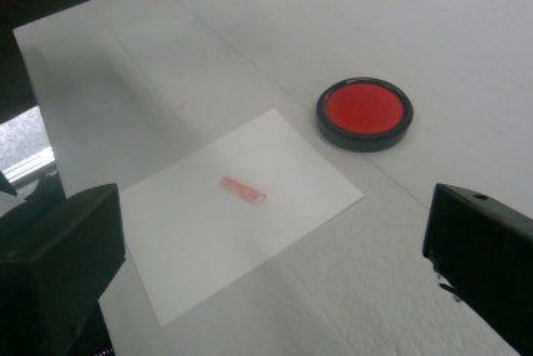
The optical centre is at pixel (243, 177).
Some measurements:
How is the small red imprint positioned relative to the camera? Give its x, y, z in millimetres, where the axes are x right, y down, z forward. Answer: (4, 12, 224)
